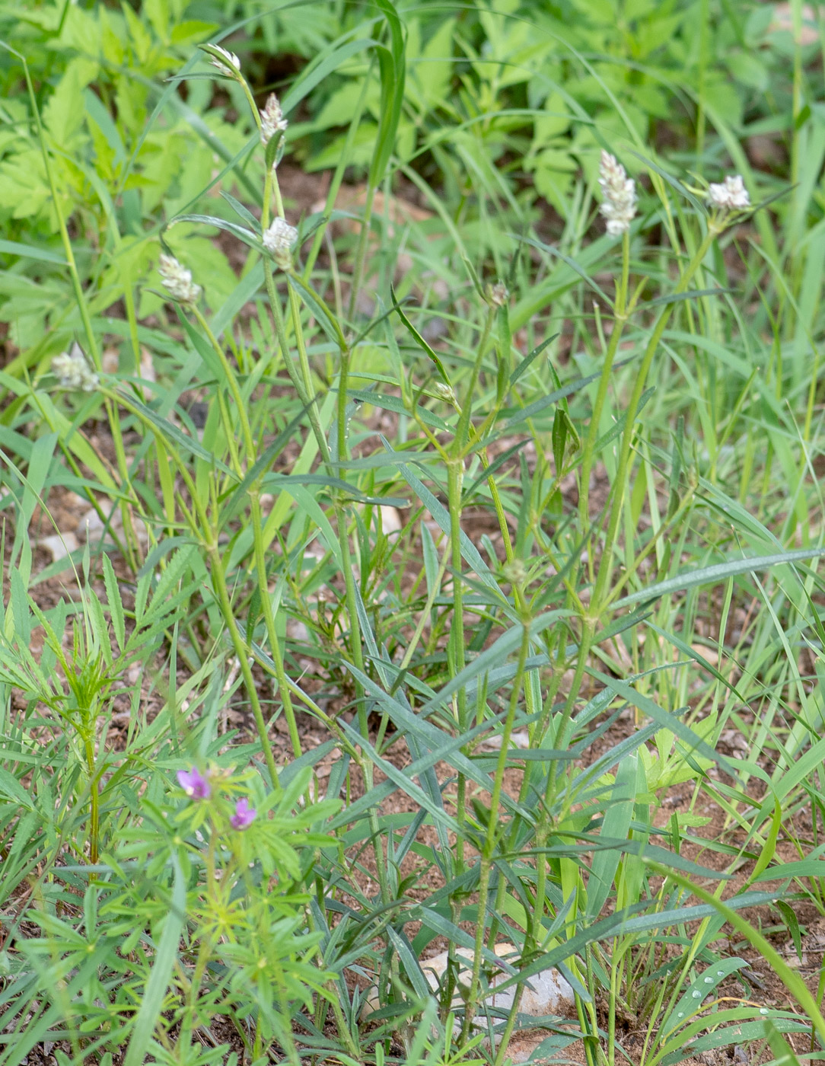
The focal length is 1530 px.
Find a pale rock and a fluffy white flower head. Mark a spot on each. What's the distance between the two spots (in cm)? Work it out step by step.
Pale rock: pixel (532, 994), depth ≈ 70.6 cm
Fluffy white flower head: pixel (616, 195), depth ≈ 51.4 cm
Offset in the image plane ≈ 32.7 cm
Depth offset = 70.6 − 51.4 = 19.2 cm
Distance = √(offset in the image plane² + depth offset²) = √(32.7² + 19.2²) = 37.9 cm
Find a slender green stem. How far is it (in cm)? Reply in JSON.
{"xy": [494, 829], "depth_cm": 57.4}
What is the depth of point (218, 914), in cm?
54.8
